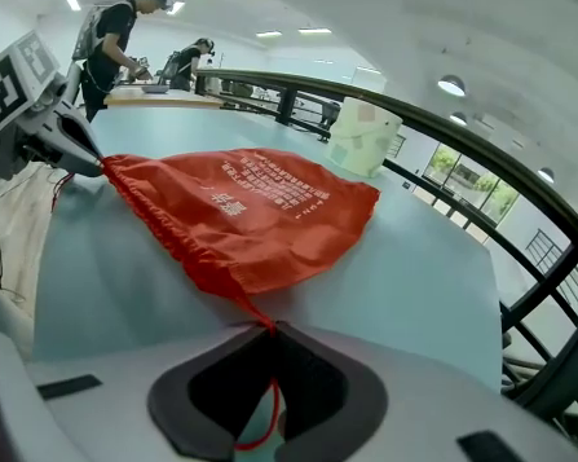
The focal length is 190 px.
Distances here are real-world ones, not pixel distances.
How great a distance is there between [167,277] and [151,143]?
34.1 centimetres

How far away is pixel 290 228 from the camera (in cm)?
19.2

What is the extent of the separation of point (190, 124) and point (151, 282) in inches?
21.18

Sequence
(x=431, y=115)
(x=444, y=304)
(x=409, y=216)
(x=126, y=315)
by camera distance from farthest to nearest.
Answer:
(x=431, y=115) → (x=409, y=216) → (x=444, y=304) → (x=126, y=315)

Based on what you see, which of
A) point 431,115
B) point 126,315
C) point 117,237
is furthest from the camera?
point 431,115

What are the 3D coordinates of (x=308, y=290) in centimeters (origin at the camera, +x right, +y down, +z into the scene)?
(1.7, 5.1, 16.4)

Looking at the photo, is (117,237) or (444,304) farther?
(444,304)

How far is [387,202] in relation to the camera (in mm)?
412

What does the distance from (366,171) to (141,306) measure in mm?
556

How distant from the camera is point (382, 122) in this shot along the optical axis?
42.6 cm

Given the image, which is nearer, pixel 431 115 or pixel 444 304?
pixel 444 304

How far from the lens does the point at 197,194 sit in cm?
17.7

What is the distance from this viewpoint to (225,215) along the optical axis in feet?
0.573

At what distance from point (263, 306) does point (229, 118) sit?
782mm

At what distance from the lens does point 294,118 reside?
38.57 inches

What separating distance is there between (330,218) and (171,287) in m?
0.181

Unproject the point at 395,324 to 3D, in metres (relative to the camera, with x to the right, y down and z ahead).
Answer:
(0.100, 0.087, 0.162)

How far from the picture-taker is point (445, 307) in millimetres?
199

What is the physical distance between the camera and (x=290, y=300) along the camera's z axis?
0.493 feet

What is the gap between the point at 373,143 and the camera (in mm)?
459

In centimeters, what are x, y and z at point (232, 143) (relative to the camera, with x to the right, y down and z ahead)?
(-13.6, -21.3, 43.2)

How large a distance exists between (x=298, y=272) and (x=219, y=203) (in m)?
0.101

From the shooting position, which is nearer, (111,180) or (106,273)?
(106,273)
